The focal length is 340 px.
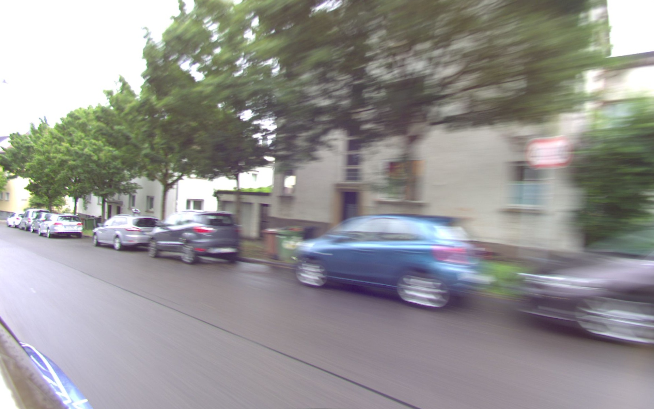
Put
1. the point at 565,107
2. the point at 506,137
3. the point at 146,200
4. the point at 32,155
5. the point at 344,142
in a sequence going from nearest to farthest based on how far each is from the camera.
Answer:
the point at 565,107
the point at 506,137
the point at 344,142
the point at 146,200
the point at 32,155

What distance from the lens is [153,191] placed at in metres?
26.9

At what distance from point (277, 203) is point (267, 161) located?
15.3 ft

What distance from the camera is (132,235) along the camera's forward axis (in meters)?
13.8

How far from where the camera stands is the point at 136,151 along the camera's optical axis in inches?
683

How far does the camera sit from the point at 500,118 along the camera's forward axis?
7.38m

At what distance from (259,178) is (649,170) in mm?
27550

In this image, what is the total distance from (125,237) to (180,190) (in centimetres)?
1160

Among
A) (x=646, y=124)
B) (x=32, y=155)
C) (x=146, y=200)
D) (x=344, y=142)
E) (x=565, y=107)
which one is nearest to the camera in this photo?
(x=565, y=107)

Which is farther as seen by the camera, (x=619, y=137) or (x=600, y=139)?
(x=600, y=139)

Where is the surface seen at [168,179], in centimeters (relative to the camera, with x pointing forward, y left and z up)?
(1802, 815, 125)

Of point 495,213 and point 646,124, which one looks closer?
point 646,124

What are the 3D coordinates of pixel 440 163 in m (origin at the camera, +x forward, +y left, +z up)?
(11.68, -4.08, 1.34)

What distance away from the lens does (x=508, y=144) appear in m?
10.3

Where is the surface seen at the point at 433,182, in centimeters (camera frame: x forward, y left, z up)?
(1178, -388, 71)

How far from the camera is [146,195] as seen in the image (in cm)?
2773

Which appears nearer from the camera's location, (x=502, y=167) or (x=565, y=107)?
(x=565, y=107)

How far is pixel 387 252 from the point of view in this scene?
5.74 m

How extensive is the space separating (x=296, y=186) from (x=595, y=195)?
36.5 ft

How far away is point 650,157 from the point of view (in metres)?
8.44

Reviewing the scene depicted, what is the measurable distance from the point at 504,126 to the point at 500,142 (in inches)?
65.0

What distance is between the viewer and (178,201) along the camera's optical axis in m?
24.9

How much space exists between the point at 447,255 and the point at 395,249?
831 mm
